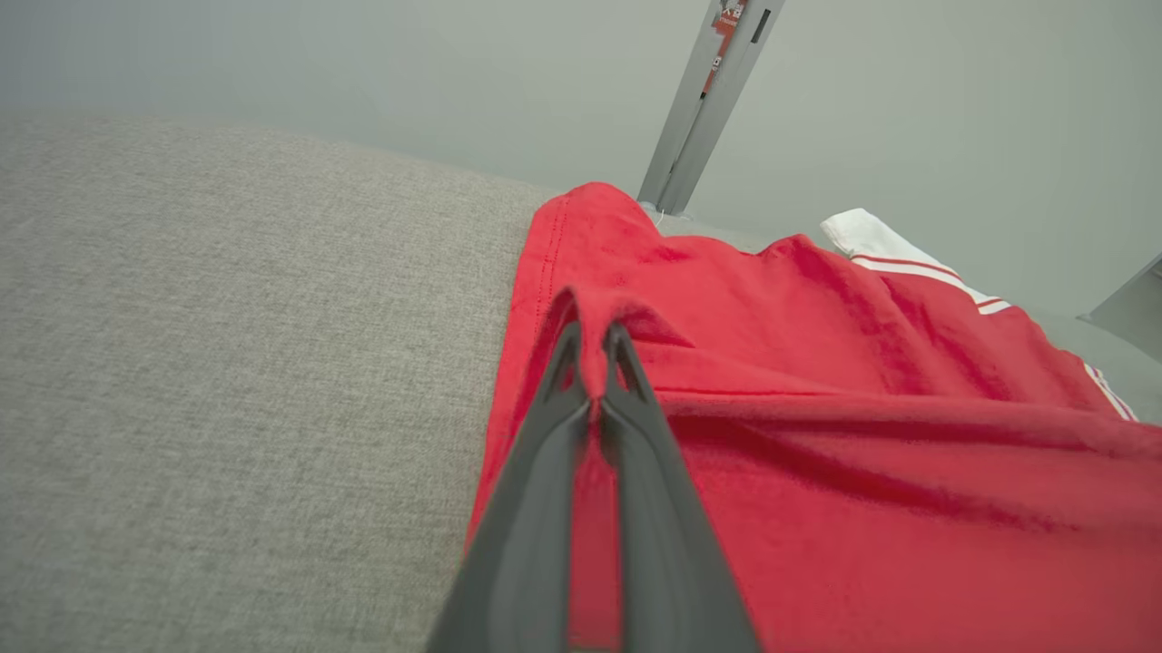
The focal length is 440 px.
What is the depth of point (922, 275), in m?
0.31
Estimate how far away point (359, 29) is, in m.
0.46
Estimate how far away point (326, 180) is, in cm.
23.5
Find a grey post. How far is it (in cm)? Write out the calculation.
Pixel: (694, 119)
Edges: (679, 85), (732, 110)
Apparent size = sqrt((732 - 679)**2 + (110 - 85)**2) = 59 px
True size ~ 7.6 cm
Depth = focal length * true size / apparent size = 440 * 7.6 / 59 = 56.7 cm
